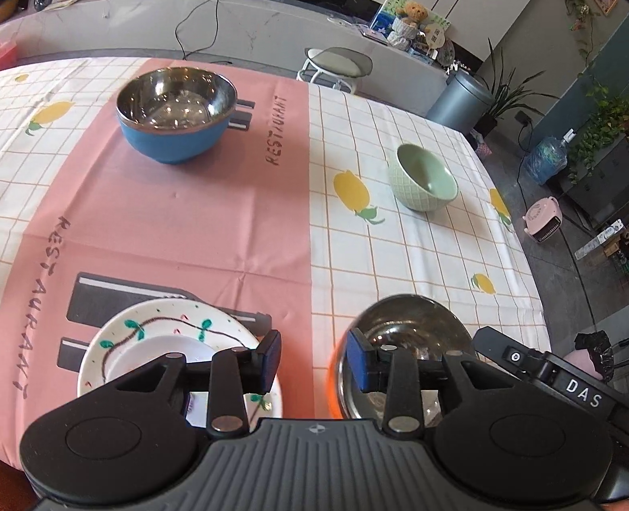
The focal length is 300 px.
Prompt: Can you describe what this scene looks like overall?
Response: A black two-part gripper reaches over a table covered with a pink and white cloth that has a grid and lemon pattern. Several bowls and a decorated plate sit on the table. Behind it are a stool, a bin, plants and other household items on a grey floor.

Prompt: How far away from the viewer does the spot at pixel (x=519, y=393) sit?
Response: 6.1 centimeters

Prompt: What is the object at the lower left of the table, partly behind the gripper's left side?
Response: A white plate with a painted pattern

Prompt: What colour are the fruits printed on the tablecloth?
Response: Yellow

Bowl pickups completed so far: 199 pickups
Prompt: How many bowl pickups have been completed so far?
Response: 199 pickups

